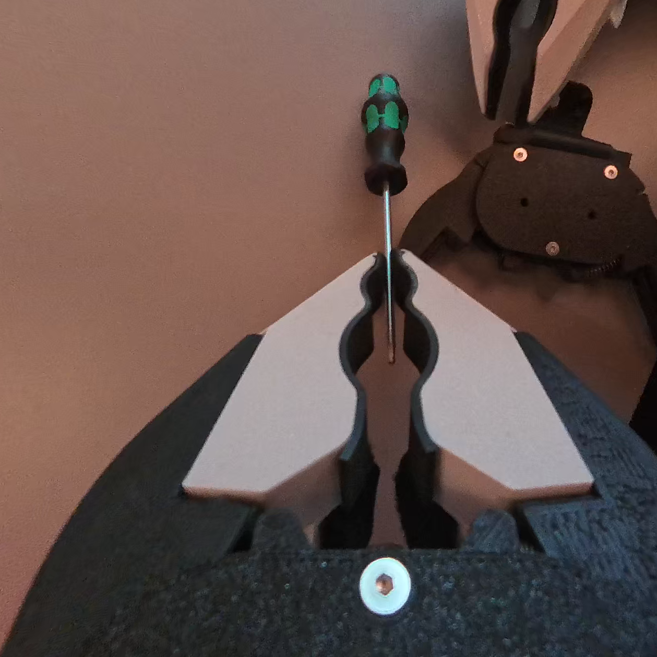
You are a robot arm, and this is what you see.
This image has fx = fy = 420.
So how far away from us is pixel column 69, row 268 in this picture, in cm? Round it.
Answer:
It's about 20 cm away.
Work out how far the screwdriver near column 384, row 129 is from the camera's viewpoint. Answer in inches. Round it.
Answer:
About 6 in.
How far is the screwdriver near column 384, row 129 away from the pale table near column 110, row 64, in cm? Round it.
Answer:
About 14 cm apart.
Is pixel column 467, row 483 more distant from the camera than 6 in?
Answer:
no
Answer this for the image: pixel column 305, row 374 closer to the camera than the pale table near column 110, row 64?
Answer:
yes
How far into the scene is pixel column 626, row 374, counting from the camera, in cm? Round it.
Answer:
Around 18 cm.
